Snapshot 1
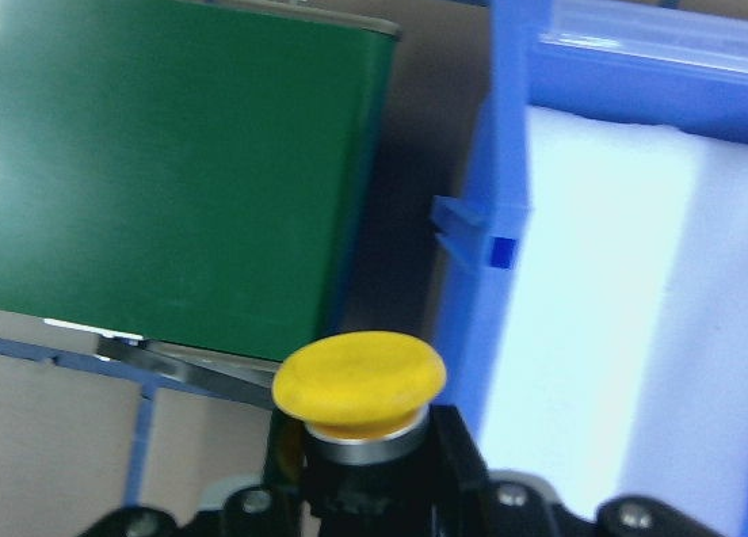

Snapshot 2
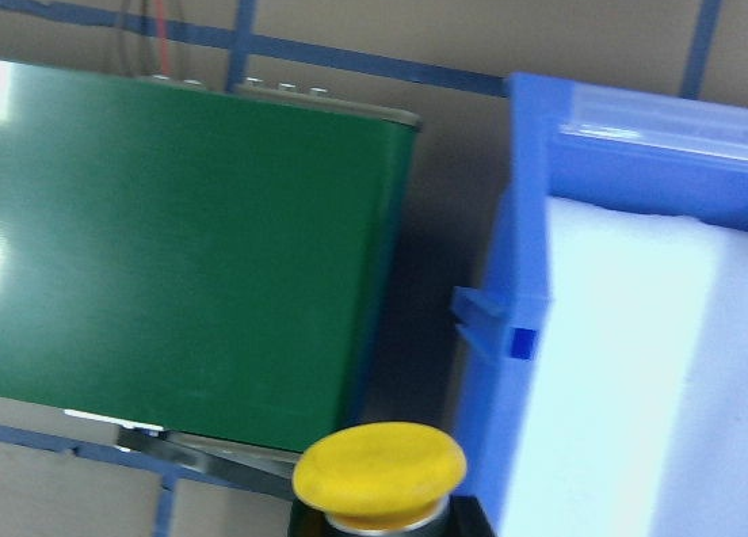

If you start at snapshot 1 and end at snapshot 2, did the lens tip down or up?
Up.

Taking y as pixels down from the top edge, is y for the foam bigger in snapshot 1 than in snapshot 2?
No.

